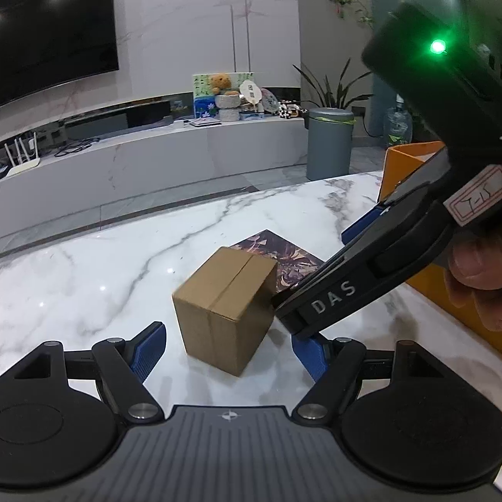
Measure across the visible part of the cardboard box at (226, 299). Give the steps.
Physical size ≈ 7.9 cm
Edge pixels: (199, 358), (248, 252)
Apparent size = sqrt((248 - 199)^2 + (358 - 252)^2) = 117 px
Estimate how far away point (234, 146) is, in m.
1.527
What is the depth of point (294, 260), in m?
0.243
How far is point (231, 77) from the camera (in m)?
1.496
